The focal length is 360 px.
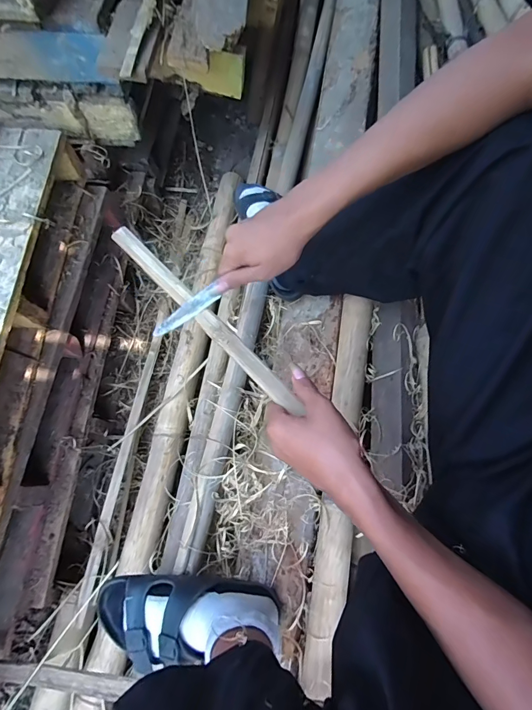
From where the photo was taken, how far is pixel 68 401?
74.0 centimetres

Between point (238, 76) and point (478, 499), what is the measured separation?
774mm

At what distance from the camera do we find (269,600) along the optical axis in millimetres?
518

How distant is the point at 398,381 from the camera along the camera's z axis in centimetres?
57.9

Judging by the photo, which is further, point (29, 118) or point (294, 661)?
point (29, 118)

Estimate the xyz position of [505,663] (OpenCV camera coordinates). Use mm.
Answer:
(160, 206, 243)

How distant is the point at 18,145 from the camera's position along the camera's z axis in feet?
2.187

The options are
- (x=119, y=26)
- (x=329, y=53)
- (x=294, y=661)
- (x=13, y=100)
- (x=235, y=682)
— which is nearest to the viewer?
(x=235, y=682)

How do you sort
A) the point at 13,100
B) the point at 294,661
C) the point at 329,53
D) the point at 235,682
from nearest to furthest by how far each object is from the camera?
the point at 235,682, the point at 294,661, the point at 13,100, the point at 329,53

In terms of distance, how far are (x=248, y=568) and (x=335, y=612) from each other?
0.148 m

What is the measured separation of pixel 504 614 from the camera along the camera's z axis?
0.259 m

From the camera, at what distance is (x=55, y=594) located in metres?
0.670

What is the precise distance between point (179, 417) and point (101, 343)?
9.43 inches

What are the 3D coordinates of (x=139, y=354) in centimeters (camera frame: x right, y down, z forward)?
(-32.0, -0.2, 91.6)

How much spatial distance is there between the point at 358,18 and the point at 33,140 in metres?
0.770

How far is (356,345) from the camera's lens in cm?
59.4

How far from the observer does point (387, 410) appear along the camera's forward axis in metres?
0.573

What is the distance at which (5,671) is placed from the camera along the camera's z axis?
1.909ft

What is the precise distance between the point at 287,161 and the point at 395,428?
62.4 cm

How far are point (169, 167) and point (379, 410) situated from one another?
937 mm

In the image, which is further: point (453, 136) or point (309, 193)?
point (309, 193)

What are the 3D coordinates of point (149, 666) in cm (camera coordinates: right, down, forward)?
(-15.6, 41.5, 48.5)

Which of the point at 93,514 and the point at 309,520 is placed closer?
the point at 309,520
